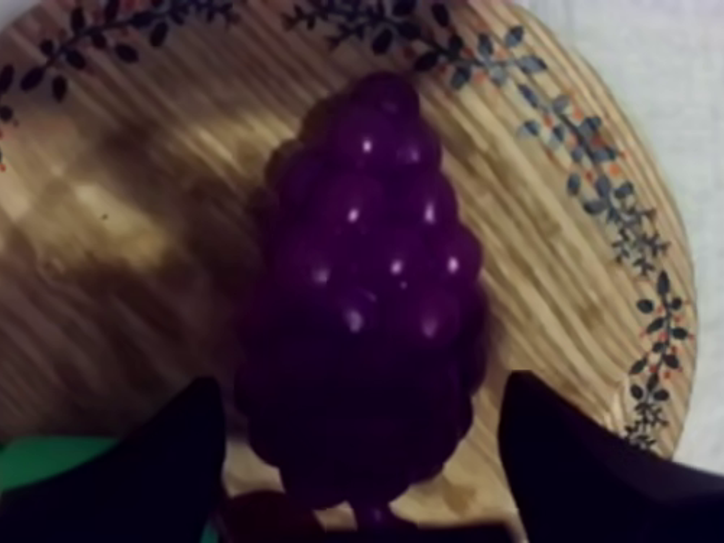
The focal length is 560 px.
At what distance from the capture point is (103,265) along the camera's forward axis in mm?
167

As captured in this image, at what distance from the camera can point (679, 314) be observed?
0.186 m

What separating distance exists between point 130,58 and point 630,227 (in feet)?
0.561

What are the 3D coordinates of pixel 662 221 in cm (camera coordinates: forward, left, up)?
(17.7, -10.6, 1.8)

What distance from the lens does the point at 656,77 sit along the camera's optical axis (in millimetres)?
177

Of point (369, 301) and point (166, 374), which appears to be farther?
point (166, 374)

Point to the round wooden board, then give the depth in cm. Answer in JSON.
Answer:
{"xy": [81, 217], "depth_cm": 16.1}

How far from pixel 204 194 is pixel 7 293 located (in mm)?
78

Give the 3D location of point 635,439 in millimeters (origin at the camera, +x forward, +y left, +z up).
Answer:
(199, -110, -68)

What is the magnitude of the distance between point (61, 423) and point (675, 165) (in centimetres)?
24.7

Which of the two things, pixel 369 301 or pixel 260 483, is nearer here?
pixel 369 301

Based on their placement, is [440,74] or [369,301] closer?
[369,301]

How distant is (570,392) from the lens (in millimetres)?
195

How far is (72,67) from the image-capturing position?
0.145 metres

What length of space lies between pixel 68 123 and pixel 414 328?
0.120 m

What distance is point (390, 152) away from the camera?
0.128 meters

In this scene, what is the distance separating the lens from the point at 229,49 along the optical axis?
0.152 metres

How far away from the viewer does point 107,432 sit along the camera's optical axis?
0.180 m
